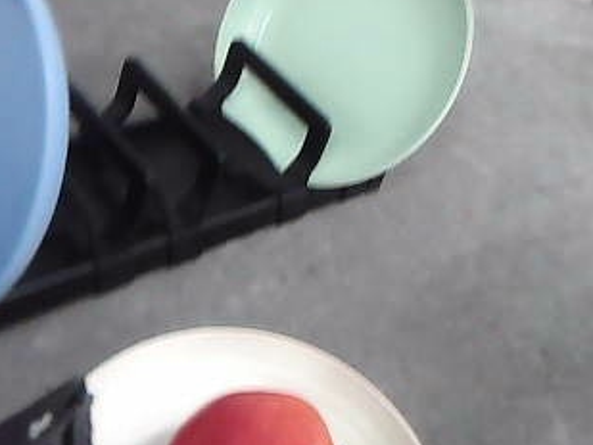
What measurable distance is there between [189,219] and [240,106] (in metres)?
0.122

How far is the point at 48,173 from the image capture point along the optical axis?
1.284 ft

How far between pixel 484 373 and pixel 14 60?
1.107 ft

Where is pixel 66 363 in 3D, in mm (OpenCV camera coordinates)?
(-123, 76, 488)

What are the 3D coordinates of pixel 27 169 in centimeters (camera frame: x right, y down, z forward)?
(-12.0, -2.4, 40.6)

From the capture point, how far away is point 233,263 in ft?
1.879

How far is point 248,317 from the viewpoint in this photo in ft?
1.783

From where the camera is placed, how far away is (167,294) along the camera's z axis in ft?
1.771

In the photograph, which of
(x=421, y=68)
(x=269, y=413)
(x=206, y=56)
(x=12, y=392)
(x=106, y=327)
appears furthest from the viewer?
(x=206, y=56)

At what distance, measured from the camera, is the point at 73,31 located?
709 millimetres

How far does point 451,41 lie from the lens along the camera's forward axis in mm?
584

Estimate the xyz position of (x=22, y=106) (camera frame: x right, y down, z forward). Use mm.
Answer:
(-127, -54, 419)

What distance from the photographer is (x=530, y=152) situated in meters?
0.770

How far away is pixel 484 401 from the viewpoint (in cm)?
54.3

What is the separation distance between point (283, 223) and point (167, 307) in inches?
4.54

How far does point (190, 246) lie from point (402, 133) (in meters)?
0.161

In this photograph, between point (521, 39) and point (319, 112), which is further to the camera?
point (521, 39)

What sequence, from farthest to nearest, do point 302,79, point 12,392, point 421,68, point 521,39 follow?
point 521,39, point 302,79, point 421,68, point 12,392

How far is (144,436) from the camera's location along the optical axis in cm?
45.6

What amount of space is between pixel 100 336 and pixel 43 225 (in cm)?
12.5

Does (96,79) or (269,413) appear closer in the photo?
(269,413)

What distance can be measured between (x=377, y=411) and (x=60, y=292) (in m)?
0.190

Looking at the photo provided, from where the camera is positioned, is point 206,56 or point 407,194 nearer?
point 407,194
